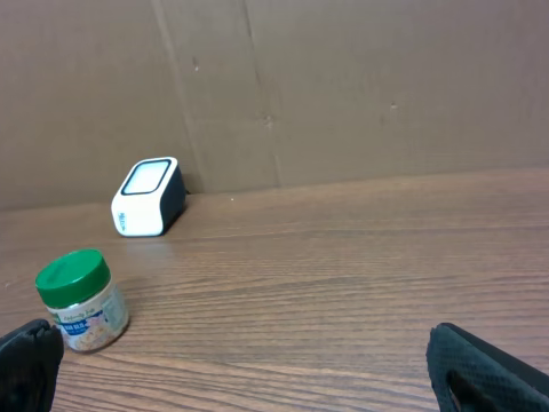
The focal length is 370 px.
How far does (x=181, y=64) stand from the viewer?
597 millimetres

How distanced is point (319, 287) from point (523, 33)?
0.418 meters

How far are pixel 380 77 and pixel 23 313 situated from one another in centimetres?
57.6

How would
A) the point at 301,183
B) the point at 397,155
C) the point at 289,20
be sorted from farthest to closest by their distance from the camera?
1. the point at 301,183
2. the point at 397,155
3. the point at 289,20

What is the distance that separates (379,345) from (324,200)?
0.944ft

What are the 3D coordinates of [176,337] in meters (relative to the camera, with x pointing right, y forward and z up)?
(-0.097, 0.363, -0.130)

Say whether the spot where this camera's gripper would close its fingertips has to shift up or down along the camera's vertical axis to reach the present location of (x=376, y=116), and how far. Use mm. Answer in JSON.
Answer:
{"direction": "up", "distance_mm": 171}

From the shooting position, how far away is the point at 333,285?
1.292 ft

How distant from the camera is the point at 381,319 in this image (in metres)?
0.340

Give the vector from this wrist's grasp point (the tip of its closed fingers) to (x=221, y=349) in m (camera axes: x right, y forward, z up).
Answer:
(-0.043, 0.245, -0.098)

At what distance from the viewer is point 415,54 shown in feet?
1.713

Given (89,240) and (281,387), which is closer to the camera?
(281,387)

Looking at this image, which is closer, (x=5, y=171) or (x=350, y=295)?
(x=350, y=295)

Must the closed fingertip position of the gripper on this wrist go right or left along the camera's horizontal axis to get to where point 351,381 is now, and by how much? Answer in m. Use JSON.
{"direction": "right", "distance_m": 0.065}

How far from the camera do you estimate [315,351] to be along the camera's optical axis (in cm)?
32.1

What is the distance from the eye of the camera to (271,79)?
0.578 meters

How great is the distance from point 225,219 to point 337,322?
0.281 metres

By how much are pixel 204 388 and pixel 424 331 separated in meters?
0.192

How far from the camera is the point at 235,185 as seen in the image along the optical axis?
26.74 inches

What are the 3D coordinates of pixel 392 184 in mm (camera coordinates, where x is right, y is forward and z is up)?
(181, 582, 33)

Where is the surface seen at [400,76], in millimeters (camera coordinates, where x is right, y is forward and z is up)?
(179, 538, 185)

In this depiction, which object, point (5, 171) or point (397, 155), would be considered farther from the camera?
point (5, 171)

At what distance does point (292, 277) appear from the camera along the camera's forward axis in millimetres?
420

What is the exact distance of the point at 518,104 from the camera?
52.5cm

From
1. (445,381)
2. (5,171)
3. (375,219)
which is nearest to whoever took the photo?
(445,381)

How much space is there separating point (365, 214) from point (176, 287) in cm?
26.8

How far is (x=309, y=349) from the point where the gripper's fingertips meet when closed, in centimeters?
24.9
